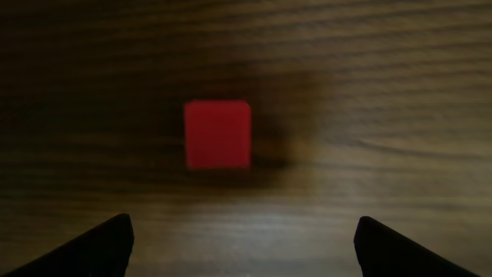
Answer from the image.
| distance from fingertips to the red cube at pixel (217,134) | 4 cm. |
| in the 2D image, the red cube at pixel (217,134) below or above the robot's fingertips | Above. |
